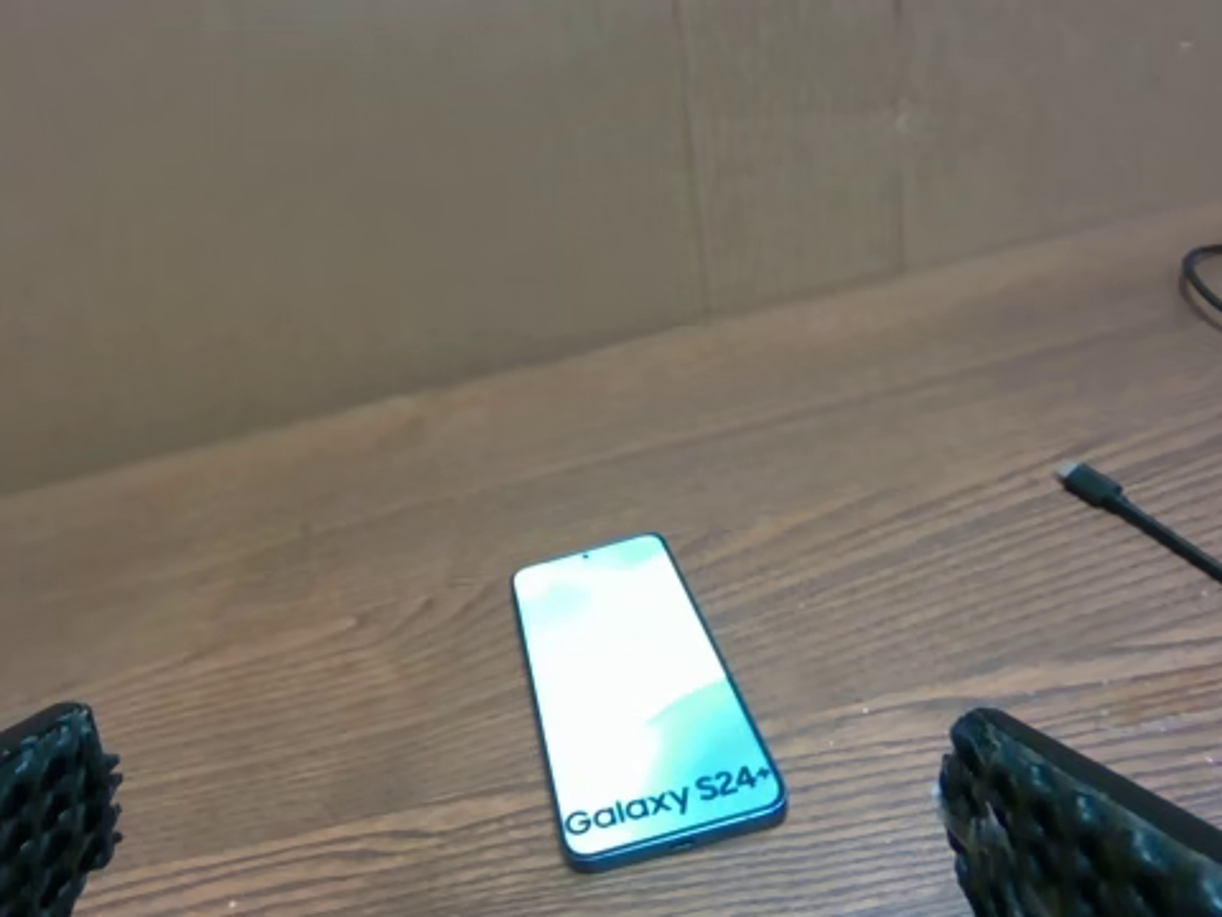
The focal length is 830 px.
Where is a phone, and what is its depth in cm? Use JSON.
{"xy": [665, 775], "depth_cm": 28.4}
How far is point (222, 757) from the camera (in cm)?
35.0
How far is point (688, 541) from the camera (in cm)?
40.2
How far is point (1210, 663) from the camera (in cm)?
28.0
